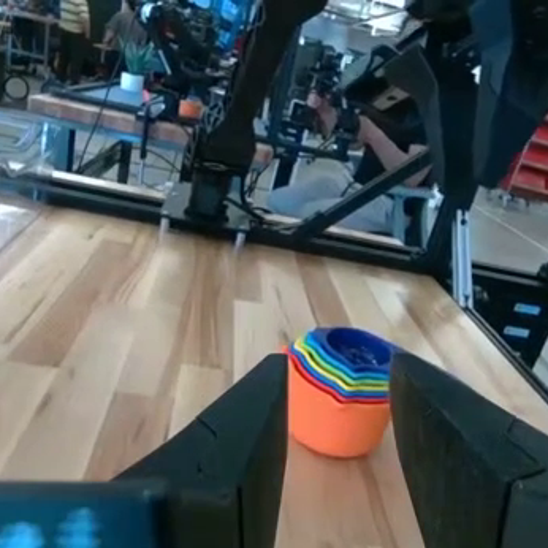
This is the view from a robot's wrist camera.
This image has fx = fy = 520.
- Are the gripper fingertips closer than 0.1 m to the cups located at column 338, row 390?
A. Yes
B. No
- B. No
